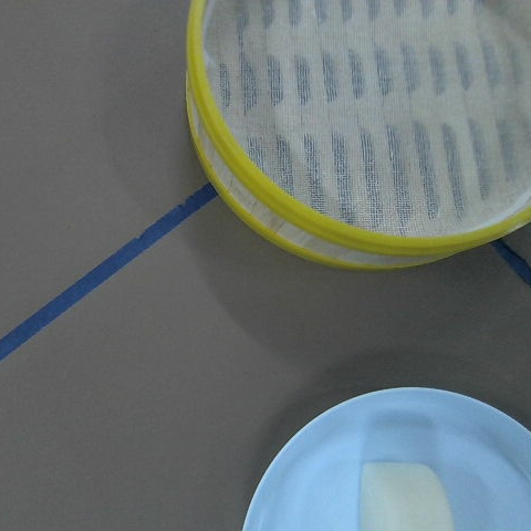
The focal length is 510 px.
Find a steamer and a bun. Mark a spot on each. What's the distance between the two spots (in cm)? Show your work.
Steamer: at (375, 123), depth ~ 28.7 cm
Bun: at (406, 498), depth ~ 25.9 cm
Difference in the image plane ~ 19.7 cm
Depth difference = 28.7 - 25.9 = 2.8 cm
Distance = sqrt(difference in the image plane**2 + depth difference**2) = sqrt(19.7**2 + 2.8**2) = 19.9 cm
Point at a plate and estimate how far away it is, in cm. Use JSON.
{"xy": [320, 487], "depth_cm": 27.7}
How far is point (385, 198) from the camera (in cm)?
27.9
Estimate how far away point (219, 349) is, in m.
0.293
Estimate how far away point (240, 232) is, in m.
0.304
